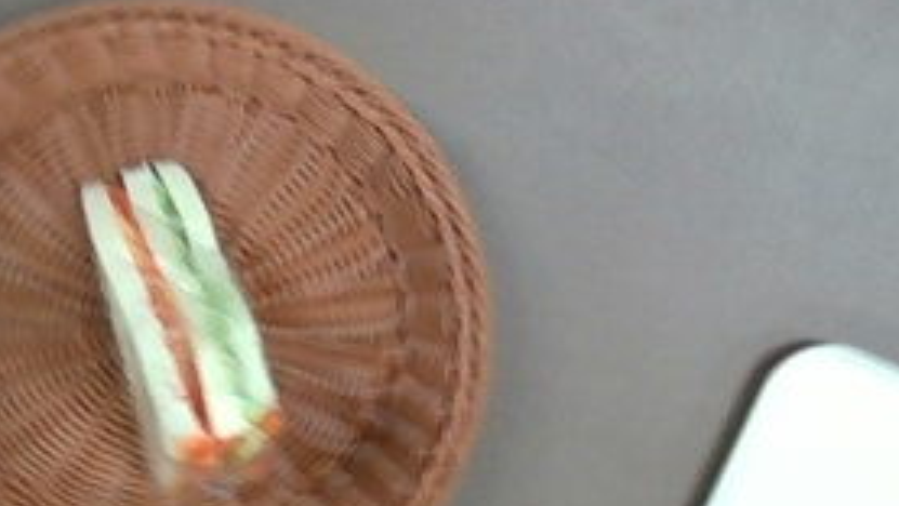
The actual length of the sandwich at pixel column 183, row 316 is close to 0.158 m.
